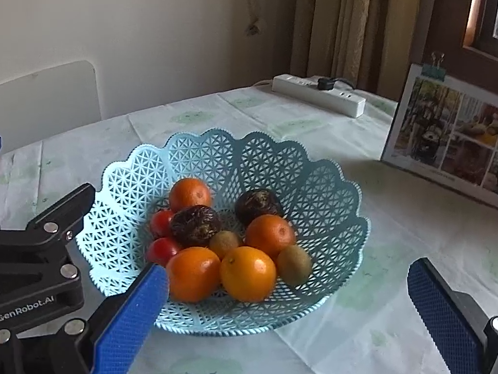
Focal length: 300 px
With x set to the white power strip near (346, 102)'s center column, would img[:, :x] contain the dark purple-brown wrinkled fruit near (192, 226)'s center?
yes
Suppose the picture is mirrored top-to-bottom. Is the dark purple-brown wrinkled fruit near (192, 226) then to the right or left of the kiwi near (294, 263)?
left
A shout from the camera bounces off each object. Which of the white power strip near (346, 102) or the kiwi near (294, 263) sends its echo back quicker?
the kiwi
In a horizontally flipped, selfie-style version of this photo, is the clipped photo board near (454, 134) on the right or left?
left
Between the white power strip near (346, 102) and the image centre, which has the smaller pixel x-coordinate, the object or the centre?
the centre
